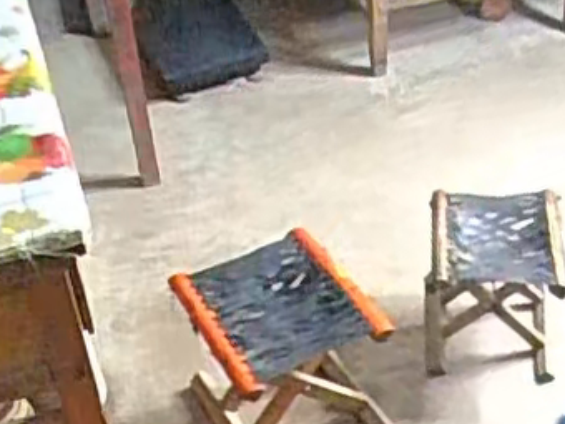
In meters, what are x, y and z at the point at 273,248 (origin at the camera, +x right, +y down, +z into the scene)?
(-0.016, 0.066, 1.762)

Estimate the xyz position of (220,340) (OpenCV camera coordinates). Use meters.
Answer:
(-0.104, 0.215, 1.658)

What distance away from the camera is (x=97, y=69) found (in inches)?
112.02

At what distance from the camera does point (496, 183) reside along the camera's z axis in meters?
2.600

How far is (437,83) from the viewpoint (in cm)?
254.7

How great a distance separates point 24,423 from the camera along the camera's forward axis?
1.253m

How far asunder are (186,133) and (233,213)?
321mm

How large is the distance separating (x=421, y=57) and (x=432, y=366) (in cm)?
96.3

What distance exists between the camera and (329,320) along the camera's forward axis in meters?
1.643

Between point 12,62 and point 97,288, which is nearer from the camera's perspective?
point 12,62

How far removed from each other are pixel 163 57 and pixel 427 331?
93.7 centimetres

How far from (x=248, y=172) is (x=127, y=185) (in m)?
0.308

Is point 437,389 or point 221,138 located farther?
point 221,138

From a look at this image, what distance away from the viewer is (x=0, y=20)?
1.415 metres

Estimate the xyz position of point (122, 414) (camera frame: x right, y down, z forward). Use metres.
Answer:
(-0.297, 0.376, 1.829)

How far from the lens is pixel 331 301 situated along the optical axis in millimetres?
1664

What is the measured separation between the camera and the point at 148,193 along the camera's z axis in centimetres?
227.7

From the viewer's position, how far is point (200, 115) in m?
2.540

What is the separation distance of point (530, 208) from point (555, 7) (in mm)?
910

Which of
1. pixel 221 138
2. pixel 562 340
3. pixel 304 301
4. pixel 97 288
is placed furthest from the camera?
pixel 221 138

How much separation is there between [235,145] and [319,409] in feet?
2.549

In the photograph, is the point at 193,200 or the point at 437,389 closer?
the point at 437,389

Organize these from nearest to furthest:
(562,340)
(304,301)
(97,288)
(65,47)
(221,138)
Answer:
(304,301)
(562,340)
(97,288)
(221,138)
(65,47)
